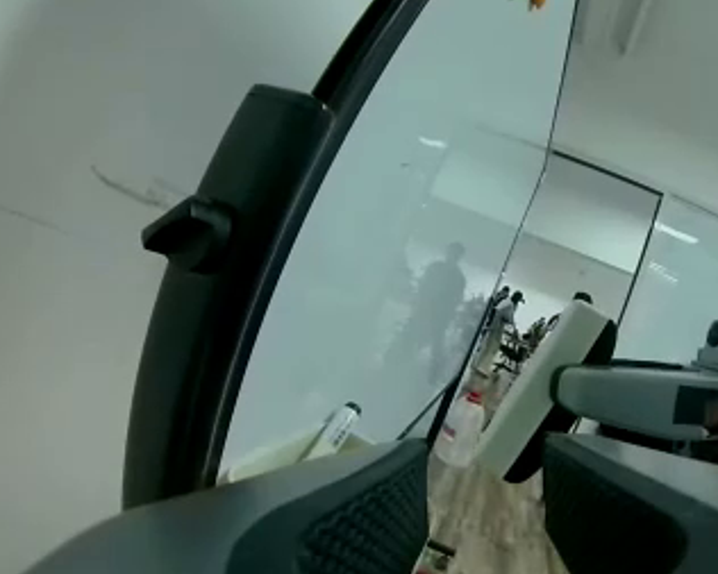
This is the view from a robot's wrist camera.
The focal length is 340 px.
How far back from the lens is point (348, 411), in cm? Roughly 25.7 cm.
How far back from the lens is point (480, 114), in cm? Roughly 28.2 cm.
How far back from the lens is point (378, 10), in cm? Roughly 12.8 cm.
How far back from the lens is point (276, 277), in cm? Roughly 14.2 cm.
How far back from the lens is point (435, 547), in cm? Roughly 120.0 cm.
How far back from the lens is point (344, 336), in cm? Roughly 23.5 cm.
